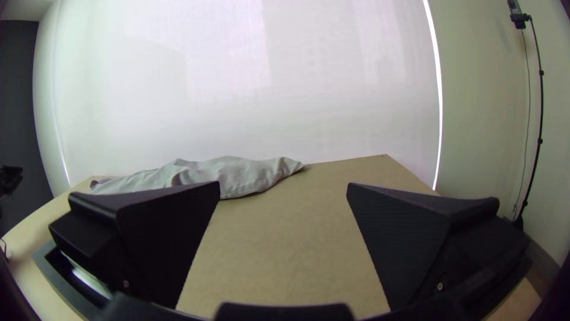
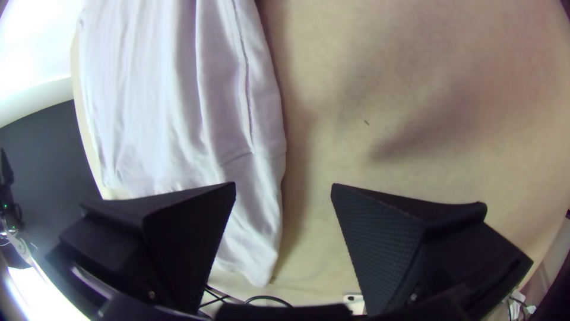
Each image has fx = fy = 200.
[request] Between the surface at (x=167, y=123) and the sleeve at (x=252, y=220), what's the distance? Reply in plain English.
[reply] distance from the surface at (x=167, y=123) to the sleeve at (x=252, y=220) is roughly 12.9 cm
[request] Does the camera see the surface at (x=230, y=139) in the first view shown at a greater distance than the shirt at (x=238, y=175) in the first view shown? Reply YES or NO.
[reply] YES
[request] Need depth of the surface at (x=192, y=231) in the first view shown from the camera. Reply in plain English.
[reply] The surface at (x=192, y=231) in the first view shown appears at a camera distance of 7.4 cm.
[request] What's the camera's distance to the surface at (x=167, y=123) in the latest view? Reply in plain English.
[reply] The surface at (x=167, y=123) in the latest view is at a depth of 18.8 cm.
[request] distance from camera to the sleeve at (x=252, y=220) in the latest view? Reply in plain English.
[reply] Looking through the camera, the sleeve at (x=252, y=220) in the latest view is about 16.0 cm away.
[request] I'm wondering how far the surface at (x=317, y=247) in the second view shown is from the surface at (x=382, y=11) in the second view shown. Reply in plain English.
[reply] The surface at (x=382, y=11) in the second view shown and the surface at (x=317, y=247) in the second view shown sit about 18.1 cm from each other.
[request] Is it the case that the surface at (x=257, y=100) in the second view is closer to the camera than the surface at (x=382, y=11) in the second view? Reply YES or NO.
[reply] NO
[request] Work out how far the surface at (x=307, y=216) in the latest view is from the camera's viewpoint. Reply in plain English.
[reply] Measured from the camera, the surface at (x=307, y=216) in the latest view is 15.0 cm away.
